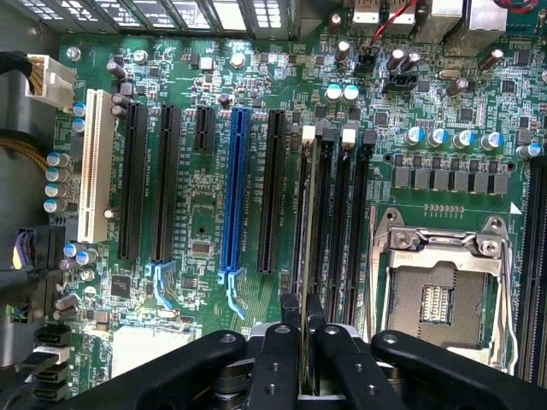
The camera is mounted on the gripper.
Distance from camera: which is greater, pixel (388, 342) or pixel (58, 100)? Farther: pixel (58, 100)
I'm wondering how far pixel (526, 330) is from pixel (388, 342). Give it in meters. Approximately 0.129 m.
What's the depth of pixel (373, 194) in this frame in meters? Estimated at 0.188 m.
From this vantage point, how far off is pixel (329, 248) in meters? I'd estimate 0.188 m.
